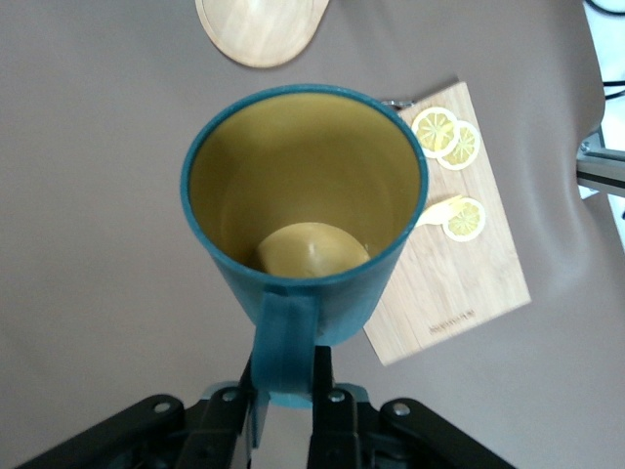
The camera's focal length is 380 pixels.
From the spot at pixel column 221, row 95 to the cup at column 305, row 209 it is 11.9 inches.
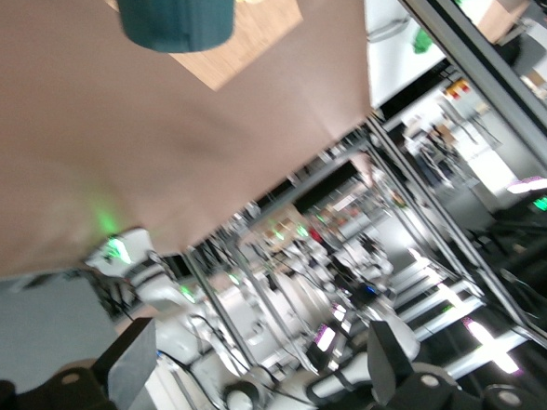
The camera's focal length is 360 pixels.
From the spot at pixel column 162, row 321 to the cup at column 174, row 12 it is 41.6 inches.
